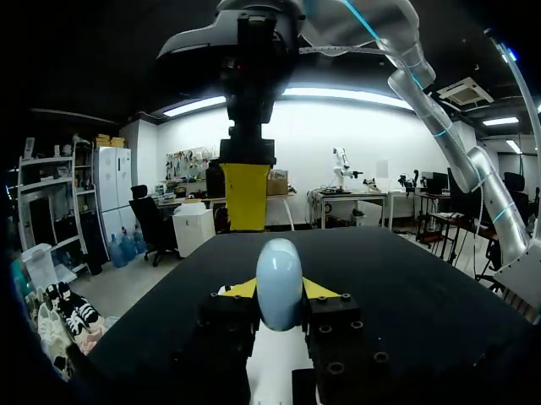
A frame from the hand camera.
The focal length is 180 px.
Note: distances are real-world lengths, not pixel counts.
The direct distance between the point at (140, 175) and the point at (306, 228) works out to 341.7 cm.
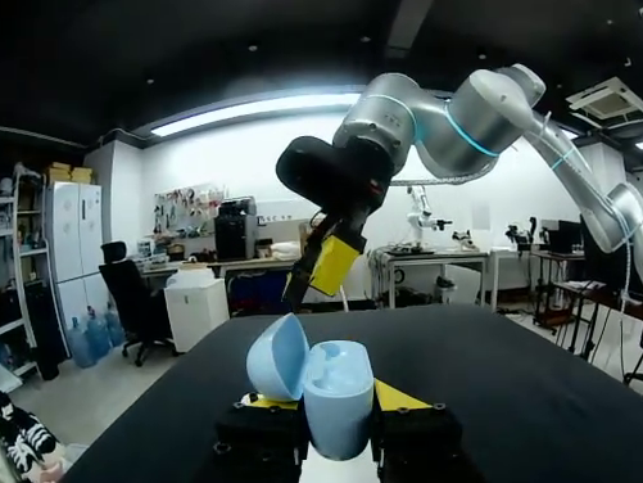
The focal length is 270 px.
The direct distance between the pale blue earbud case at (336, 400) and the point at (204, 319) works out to 222.1 cm.
